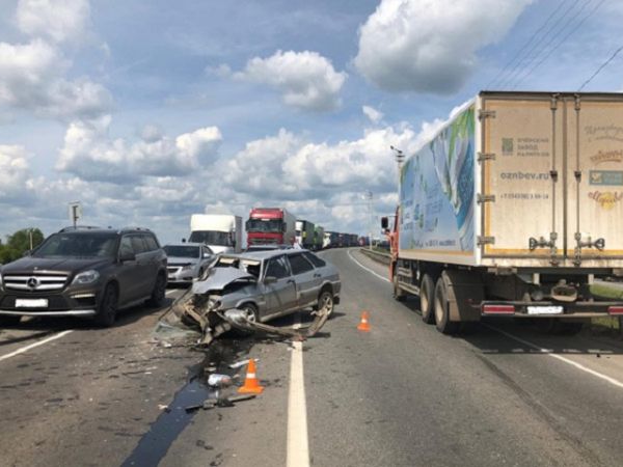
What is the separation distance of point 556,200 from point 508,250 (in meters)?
1.03

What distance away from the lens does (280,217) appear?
40.6 metres

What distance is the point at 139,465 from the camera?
4.45m

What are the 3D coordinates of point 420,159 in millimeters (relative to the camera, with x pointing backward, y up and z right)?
(-13169, 1606, 2348)

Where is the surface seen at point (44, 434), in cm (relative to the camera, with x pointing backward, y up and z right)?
(-515, -169, -224)

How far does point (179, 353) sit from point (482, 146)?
5.38 m

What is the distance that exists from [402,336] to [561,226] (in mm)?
3358

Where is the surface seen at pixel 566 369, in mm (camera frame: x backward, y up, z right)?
(-7864, -1772, 3307)

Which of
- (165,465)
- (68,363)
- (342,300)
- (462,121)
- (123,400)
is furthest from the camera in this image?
(342,300)

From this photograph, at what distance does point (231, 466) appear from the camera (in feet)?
14.5

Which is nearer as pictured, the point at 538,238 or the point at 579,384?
the point at 579,384

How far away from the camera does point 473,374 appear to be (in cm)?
758

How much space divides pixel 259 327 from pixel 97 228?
5.24m

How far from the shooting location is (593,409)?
5939 mm

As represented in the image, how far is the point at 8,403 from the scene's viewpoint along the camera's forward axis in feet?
20.1

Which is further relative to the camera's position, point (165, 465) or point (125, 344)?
point (125, 344)

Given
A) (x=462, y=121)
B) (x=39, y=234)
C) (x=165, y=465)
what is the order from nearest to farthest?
(x=165, y=465) < (x=462, y=121) < (x=39, y=234)

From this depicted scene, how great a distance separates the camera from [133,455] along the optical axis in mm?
4662

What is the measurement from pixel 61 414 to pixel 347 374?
3329 mm

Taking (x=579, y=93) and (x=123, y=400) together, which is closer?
(x=123, y=400)

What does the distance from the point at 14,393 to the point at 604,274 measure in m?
8.07

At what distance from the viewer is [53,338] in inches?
399

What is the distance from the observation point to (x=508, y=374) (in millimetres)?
7592
